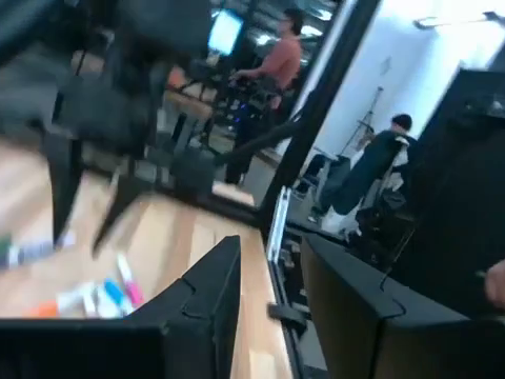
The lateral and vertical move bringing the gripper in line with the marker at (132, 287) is 14.5 centimetres left and 19.2 centimetres down.
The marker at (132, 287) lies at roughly 41.0 centimetres from the camera.
